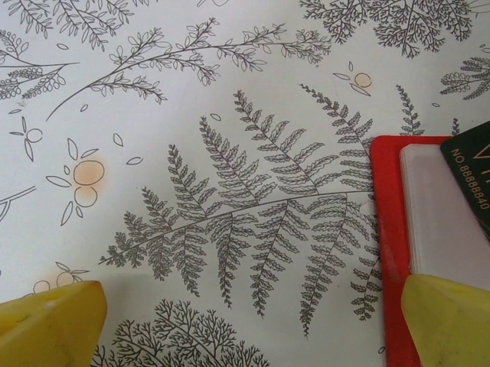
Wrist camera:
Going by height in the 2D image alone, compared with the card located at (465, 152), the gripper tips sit lower.
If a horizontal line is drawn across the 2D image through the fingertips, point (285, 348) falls below it.
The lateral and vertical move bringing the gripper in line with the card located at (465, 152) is 8.2 cm to the right and 3.3 cm up.
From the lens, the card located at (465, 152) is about 11.4 cm away.
